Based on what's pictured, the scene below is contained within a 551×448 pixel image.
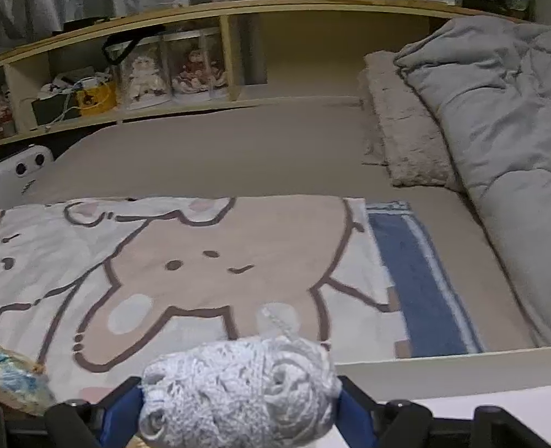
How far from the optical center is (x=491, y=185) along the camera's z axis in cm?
54.9

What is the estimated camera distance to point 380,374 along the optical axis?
1.011ft

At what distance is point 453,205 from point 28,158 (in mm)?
1120

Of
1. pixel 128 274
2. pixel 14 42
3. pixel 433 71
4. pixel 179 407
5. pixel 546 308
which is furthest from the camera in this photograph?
pixel 14 42

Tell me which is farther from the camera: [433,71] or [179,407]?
[433,71]

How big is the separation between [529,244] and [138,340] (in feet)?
1.559

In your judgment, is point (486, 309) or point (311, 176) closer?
point (486, 309)

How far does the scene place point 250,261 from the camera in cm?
50.9

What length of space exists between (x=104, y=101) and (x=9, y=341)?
0.956 m

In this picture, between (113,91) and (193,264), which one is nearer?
(193,264)

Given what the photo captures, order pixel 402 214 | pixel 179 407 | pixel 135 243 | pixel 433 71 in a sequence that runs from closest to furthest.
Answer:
pixel 179 407 → pixel 135 243 → pixel 402 214 → pixel 433 71

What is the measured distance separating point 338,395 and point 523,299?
0.422 meters

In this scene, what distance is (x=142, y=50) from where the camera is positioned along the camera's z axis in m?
1.107

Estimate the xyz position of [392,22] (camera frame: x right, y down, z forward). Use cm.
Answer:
(37.9, -65.8, 117.6)

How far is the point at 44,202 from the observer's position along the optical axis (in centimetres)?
71.6

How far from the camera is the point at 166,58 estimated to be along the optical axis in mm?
1134

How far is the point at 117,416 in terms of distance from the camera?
9.8cm

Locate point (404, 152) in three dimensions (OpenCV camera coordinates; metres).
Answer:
(0.239, -0.136, 0.733)

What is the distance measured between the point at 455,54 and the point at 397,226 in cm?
38.1

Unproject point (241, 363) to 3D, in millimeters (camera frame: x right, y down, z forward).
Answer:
(-10, 42, 118)

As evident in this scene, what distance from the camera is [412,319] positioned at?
401 millimetres

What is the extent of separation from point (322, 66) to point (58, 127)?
85.4 centimetres

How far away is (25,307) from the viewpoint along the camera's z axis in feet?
1.453
